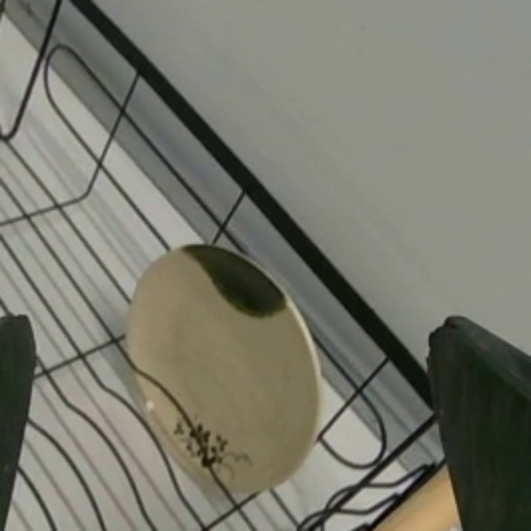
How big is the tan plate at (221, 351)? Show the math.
True size ≈ 15.0 cm
Edge pixels: (185, 246), (266, 488)
Size in the image = √((266 - 185)² + (488 - 246)²) = 255 px
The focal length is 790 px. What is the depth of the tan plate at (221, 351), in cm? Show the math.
Distance from the camera = focal length × true size / size in the image = 790 × 15.0 / 255 = 46.5 cm
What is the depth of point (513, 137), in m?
0.53
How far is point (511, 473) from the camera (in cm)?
10.7
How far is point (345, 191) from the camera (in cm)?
63.6
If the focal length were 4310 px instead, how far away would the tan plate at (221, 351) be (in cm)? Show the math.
Distance from the camera = focal length × true size / size in the image = 4310 × 15.0 / 255 = 253.5 cm
